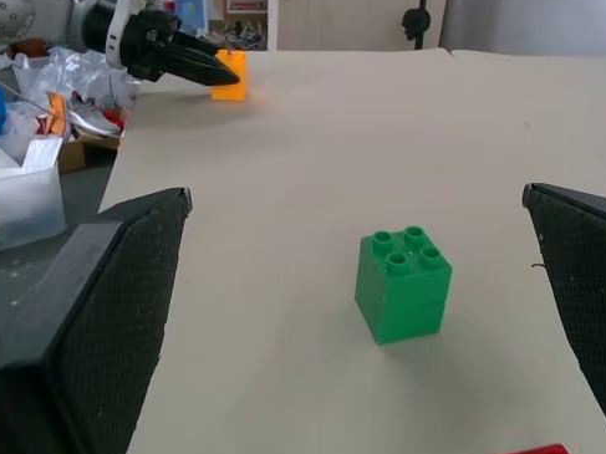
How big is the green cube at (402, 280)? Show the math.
True size: about 5.0 cm
Edge pixels: (395, 231), (411, 337)
Apparent size = sqrt((411 - 395)^2 + (337 - 231)^2) = 107 px
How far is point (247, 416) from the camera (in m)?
0.188
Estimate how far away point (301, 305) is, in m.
0.245
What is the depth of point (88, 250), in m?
0.069
